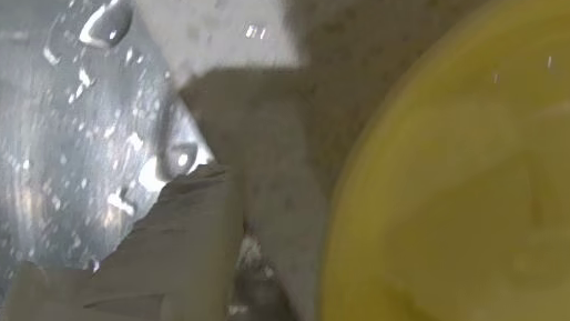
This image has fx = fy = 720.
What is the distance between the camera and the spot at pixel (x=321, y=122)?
Around 0.163 meters.
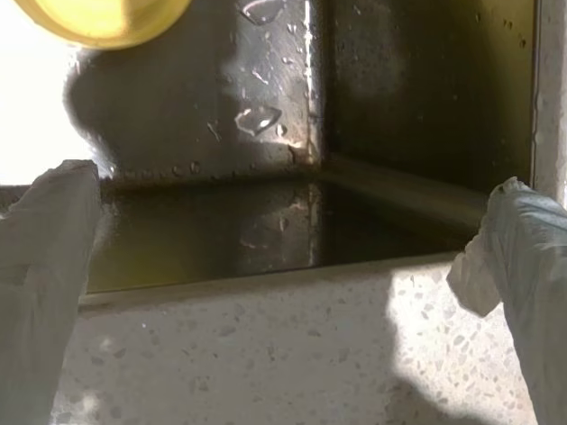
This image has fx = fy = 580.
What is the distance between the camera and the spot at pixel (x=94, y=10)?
Around 0.363 meters.
